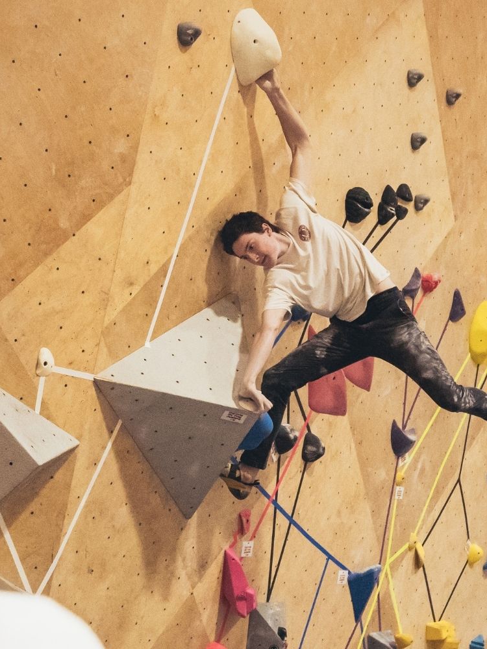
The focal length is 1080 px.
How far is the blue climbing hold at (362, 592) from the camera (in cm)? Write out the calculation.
Edges: (380, 565), (354, 620)
True size ≈ 23.1 cm
Apparent size = √((380 - 354)² + (620 - 565)²) = 61 px
Distance = focal length × true size / apparent size = 1080 × 23.1 / 61 = 409.0 cm
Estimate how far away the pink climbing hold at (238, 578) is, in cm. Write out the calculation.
Edges: (225, 549), (254, 608)
True size ≈ 21.0 cm
Apparent size = √((254 - 225)² + (608 - 549)²) = 66 px
Distance = focal length × true size / apparent size = 1080 × 21.0 / 66 = 343.6 cm
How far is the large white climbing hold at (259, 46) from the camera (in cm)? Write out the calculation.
Edges: (252, 8), (252, 84)
True size ≈ 22.5 cm
Apparent size = 84 - 8 = 76 px
Distance = focal length × true size / apparent size = 1080 × 22.5 / 76 = 319.7 cm
